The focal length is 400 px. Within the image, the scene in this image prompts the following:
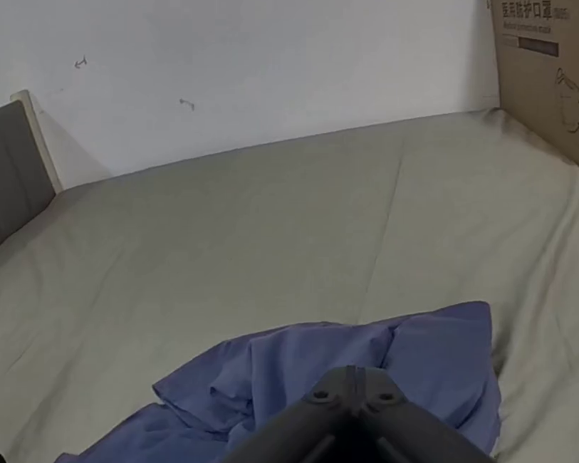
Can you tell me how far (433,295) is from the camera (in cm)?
43.2

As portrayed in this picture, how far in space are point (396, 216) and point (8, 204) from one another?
3.737 feet

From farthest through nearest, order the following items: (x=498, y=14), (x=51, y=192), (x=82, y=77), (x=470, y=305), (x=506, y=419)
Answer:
1. (x=51, y=192)
2. (x=82, y=77)
3. (x=498, y=14)
4. (x=470, y=305)
5. (x=506, y=419)

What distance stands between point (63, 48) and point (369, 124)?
1.029 meters

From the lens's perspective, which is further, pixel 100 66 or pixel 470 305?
pixel 100 66

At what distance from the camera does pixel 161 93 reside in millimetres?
1165

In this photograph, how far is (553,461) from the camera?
8.95 inches

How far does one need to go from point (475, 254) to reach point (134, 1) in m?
1.146

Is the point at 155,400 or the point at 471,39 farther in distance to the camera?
the point at 471,39

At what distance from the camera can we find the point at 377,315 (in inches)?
16.86

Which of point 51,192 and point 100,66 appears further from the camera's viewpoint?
point 51,192

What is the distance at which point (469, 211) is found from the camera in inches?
22.37

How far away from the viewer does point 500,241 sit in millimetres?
484

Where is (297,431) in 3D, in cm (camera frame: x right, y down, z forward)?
(0.1, 4.3, 8.1)

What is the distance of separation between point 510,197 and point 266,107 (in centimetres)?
77.6

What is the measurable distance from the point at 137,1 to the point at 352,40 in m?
0.655

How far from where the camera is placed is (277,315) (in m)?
0.470

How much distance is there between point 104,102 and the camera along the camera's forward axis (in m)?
1.200

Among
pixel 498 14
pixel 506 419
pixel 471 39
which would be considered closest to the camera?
pixel 506 419

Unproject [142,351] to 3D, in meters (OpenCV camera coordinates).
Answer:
(-0.181, 0.146, 0.467)

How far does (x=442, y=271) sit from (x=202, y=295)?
12.37 inches

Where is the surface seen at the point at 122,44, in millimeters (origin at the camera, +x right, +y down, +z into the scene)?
(-529, -555, 1102)

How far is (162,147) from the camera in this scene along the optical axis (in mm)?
1249
